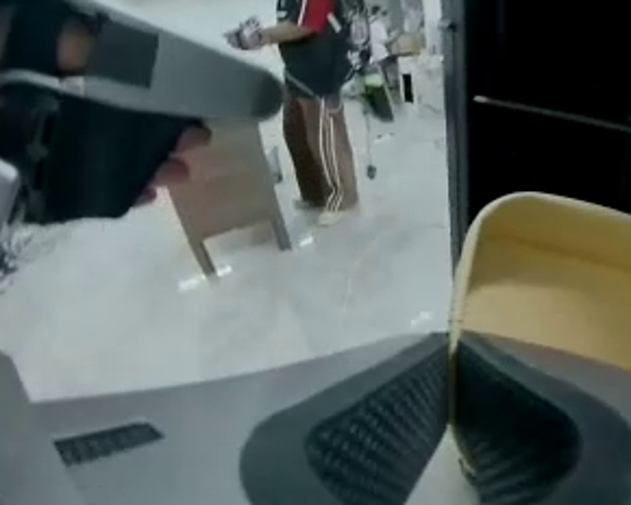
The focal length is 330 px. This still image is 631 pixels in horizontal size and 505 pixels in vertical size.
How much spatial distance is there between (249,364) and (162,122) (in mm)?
1168

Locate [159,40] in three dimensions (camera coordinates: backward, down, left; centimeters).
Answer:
(-10.3, -6.7, 5.9)

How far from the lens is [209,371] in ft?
4.016

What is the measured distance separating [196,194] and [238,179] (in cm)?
18.1

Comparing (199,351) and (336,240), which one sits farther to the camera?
(336,240)

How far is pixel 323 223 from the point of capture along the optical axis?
73.15 inches

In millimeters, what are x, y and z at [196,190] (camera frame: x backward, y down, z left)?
(-1425, -238, 498)

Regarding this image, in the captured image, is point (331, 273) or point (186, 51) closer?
point (186, 51)

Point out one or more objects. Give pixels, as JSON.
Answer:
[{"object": "container", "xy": [610, 290]}]

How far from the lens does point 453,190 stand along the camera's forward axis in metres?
0.298

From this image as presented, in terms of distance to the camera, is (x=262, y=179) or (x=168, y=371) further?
(x=262, y=179)

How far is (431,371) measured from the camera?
0.316 ft

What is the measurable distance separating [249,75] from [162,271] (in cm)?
180.7

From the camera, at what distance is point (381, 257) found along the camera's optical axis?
4.934 feet

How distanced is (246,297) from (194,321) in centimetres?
23.1

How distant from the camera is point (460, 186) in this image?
0.285 m

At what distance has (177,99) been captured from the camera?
11.7 cm

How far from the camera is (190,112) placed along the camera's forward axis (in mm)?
123
